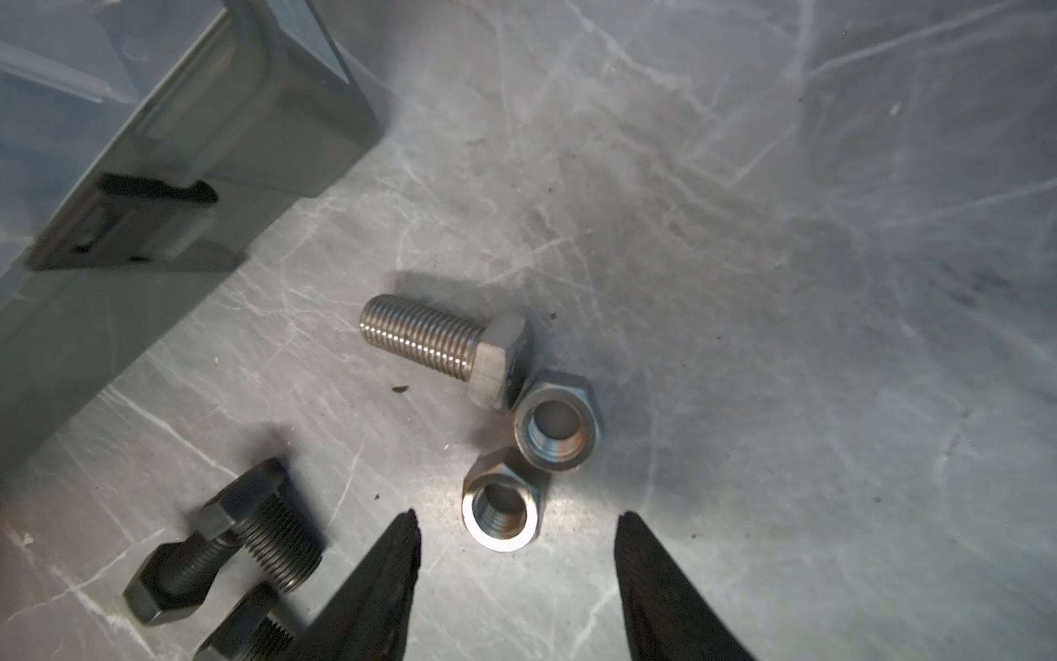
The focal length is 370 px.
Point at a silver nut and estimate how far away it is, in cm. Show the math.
Position in the image: (555, 446)
Edge pixels: (514, 420), (600, 420)
Size in the image = 600 − 514 = 86 px
Physical size ≈ 2.4 cm
Distance = focal length × physical size ÷ size in the image = 370 × 2.4 ÷ 86 = 10.3 cm
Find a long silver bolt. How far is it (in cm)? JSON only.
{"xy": [482, 354], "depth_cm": 9.3}
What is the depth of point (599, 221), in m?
0.105
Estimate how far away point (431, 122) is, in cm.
11.2
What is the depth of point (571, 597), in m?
0.120
